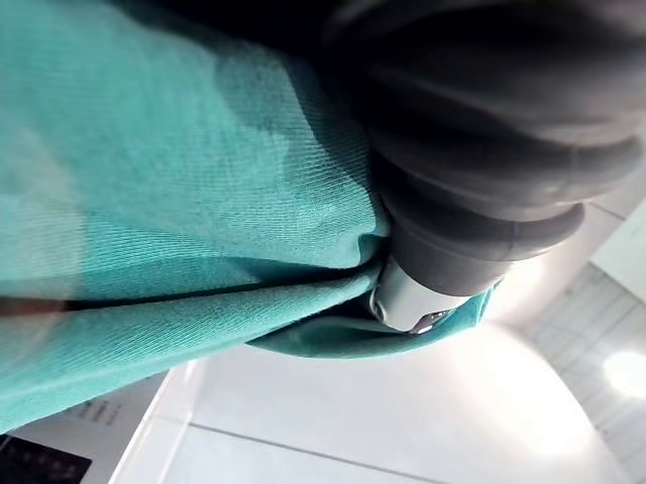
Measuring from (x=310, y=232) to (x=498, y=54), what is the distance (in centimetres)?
4.5

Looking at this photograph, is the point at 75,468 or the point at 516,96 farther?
the point at 75,468

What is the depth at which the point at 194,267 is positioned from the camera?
0.067 m

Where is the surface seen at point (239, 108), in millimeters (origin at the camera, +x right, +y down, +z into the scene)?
(-17, -27, 58)

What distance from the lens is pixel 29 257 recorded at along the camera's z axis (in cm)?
5.2

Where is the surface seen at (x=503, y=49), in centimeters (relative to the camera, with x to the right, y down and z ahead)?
(2.7, -3.2, 4.9)

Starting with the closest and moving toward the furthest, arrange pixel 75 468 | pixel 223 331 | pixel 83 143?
pixel 83 143
pixel 223 331
pixel 75 468

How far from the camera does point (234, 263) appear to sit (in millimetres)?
70

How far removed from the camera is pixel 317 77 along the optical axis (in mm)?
62

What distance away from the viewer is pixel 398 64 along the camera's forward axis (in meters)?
0.057

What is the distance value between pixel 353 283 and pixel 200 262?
1.50 inches

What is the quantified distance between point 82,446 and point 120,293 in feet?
1.039

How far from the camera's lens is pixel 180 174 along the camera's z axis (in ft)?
0.172

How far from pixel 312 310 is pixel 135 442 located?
351 mm

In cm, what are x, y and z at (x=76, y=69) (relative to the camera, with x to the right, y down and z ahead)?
(-4.0, -2.9, 4.8)

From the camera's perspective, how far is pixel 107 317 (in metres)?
0.065

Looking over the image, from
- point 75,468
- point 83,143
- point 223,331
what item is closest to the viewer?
point 83,143

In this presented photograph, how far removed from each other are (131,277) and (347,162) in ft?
0.166

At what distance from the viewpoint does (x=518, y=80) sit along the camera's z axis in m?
0.049

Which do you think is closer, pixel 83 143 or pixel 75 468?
pixel 83 143

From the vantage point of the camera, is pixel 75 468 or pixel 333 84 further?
pixel 75 468

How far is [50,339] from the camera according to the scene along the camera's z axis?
0.191 ft

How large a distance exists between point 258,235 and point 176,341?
0.106 feet
